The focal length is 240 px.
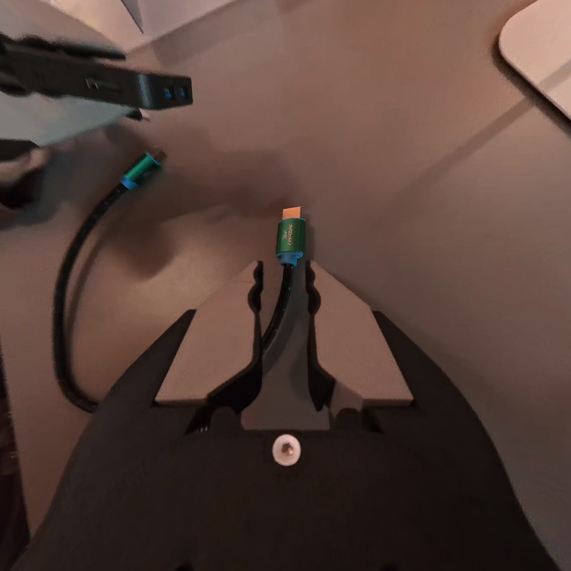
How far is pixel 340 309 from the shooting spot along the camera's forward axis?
0.313 feet

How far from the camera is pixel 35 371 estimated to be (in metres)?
0.195

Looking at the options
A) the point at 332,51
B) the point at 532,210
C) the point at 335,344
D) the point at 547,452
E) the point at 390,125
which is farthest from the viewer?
the point at 332,51

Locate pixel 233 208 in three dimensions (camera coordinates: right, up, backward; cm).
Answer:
(-4.1, 6.1, -18.9)

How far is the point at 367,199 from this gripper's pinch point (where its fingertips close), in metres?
0.077

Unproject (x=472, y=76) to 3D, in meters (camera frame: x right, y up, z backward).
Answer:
(0.134, 0.150, -0.172)

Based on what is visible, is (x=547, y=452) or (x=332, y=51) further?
(x=332, y=51)

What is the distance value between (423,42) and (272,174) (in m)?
0.153

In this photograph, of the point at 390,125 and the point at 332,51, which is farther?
the point at 332,51

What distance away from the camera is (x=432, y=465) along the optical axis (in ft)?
0.157

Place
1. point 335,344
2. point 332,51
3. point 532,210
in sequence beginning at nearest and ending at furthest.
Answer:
point 335,344, point 532,210, point 332,51

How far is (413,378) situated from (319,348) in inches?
1.10

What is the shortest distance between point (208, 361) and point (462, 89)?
24.3cm

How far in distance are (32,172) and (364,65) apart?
0.322 metres

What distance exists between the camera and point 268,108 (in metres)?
0.200

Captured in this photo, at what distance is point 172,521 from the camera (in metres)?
0.041

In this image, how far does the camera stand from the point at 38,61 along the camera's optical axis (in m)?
0.100

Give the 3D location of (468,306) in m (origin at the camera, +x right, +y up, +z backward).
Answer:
(0.111, -0.013, -0.146)

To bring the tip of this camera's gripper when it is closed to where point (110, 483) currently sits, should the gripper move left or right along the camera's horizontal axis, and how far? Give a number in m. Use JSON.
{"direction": "left", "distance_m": 0.034}

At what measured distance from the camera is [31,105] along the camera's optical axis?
0.126 meters

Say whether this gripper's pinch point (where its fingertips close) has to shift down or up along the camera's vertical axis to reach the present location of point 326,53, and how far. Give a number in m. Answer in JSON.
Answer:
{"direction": "up", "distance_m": 0.179}

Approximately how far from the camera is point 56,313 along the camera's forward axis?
0.196 metres

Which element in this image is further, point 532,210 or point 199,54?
point 199,54

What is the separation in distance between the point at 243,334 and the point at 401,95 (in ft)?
0.698

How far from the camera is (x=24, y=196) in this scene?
8.98 inches

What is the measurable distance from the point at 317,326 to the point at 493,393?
0.125m

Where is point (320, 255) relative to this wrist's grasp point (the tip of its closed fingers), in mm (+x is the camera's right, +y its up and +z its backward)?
(25, 7, -17)
